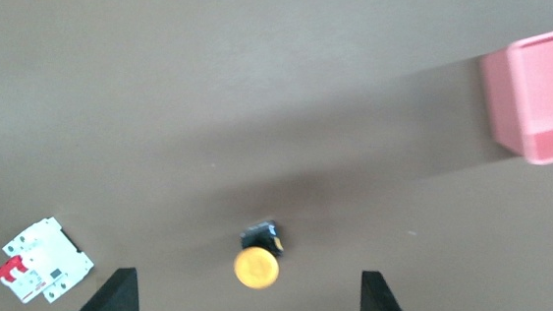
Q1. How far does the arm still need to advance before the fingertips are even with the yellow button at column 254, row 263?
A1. 176 mm

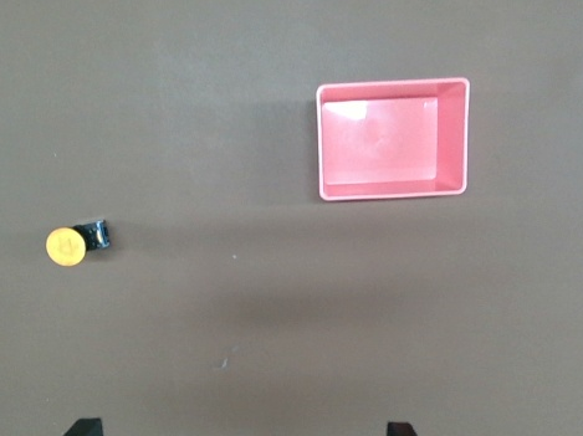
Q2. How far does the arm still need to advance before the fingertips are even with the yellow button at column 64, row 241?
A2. 322 mm

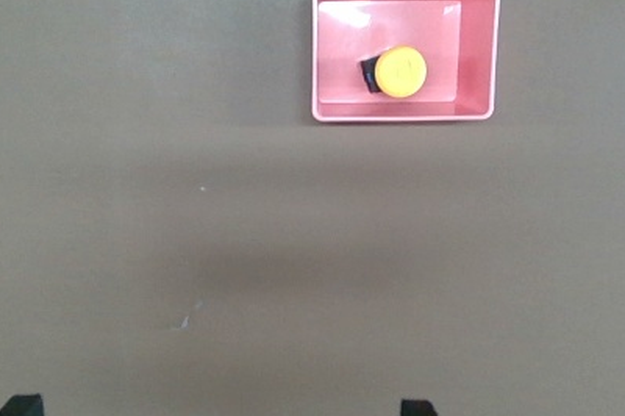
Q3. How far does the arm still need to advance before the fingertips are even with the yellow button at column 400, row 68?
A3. 311 mm

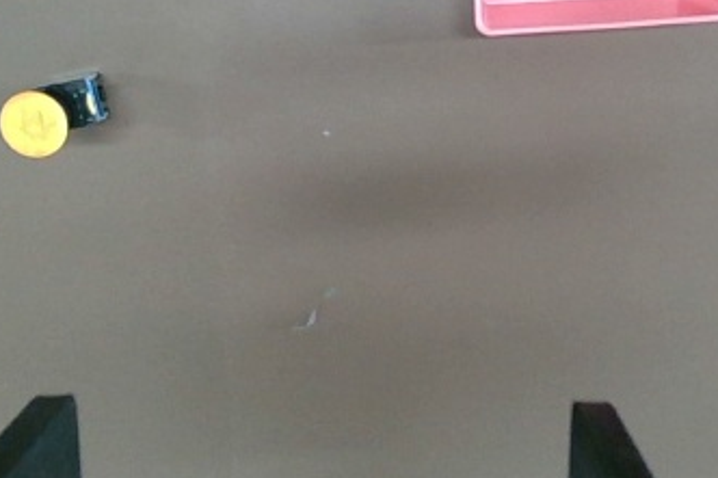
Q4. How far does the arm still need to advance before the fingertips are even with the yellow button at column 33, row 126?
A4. 320 mm

